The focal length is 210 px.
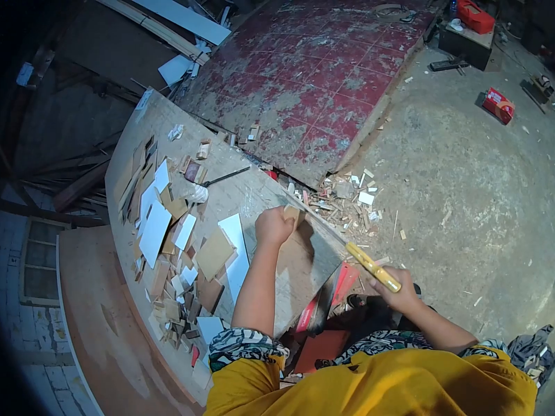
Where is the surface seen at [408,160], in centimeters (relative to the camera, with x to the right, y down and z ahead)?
(78.4, -29.9, 109.8)

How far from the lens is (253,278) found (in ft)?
1.355

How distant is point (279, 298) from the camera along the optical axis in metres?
0.600

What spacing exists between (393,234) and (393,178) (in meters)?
0.338

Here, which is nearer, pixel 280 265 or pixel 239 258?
pixel 280 265

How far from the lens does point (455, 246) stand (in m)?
0.879

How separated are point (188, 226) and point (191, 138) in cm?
45.3

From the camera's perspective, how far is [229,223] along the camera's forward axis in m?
0.729

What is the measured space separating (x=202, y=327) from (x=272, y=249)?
527mm

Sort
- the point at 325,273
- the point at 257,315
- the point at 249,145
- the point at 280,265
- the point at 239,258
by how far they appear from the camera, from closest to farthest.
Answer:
the point at 257,315 → the point at 325,273 → the point at 280,265 → the point at 239,258 → the point at 249,145

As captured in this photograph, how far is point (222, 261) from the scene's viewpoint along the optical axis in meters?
0.709

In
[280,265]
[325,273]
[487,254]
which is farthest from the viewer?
[487,254]

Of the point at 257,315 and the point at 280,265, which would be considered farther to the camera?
the point at 280,265

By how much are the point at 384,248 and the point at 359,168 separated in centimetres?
51.6

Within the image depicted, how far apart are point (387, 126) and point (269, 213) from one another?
1150 mm

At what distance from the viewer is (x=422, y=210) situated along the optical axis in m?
1.022

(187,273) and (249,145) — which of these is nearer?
(187,273)

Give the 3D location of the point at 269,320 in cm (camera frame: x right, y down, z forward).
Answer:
(-2.1, 21.1, 36.4)

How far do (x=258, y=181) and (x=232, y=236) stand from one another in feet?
0.659

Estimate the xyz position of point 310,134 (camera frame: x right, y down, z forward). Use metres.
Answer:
(0.206, -0.478, 1.327)

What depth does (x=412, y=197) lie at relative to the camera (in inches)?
41.86

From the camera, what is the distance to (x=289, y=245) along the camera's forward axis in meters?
0.617

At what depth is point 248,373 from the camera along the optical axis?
22.8 cm
